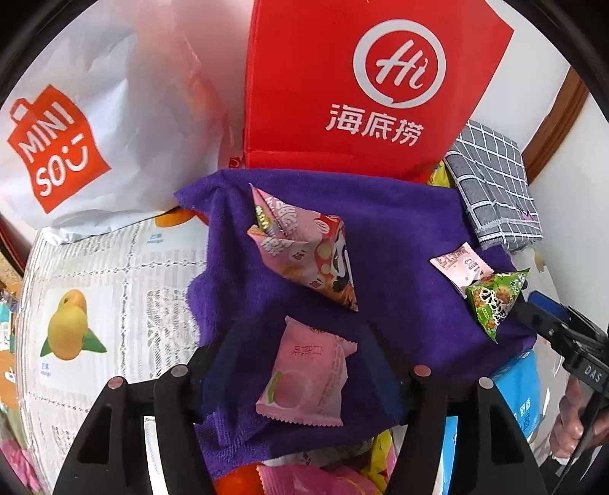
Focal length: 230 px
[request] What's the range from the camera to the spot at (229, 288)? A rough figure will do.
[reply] 15 cm or so.
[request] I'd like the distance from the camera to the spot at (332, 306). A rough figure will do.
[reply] Around 17 cm.
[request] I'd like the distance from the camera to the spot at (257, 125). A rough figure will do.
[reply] 16 cm or so.
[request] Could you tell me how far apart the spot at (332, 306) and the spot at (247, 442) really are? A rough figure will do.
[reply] Roughly 11 cm in a straight line.
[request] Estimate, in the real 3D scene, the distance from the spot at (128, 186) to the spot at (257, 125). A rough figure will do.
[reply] The distance is about 11 cm.
